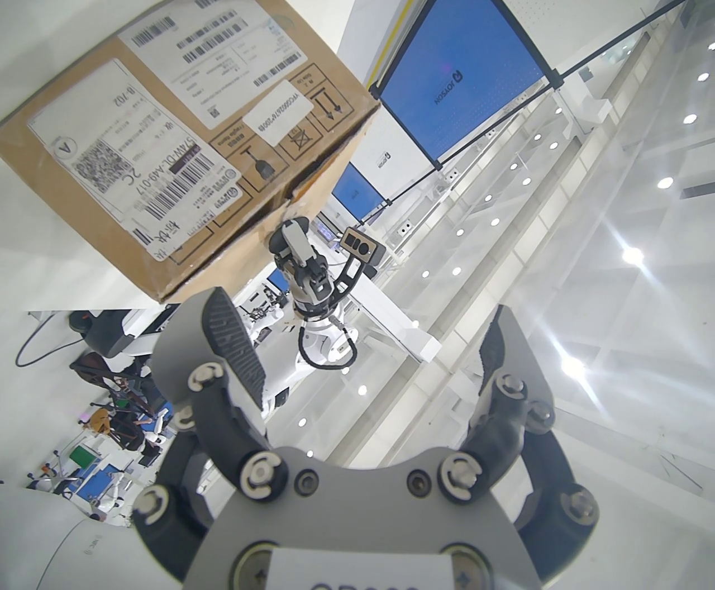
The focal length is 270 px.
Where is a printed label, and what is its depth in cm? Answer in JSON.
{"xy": [152, 175], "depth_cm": 16.3}
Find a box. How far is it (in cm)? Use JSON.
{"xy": [214, 122], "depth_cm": 17.5}
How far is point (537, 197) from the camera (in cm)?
559.4
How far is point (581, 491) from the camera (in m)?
0.060
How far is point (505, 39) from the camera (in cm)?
166.1
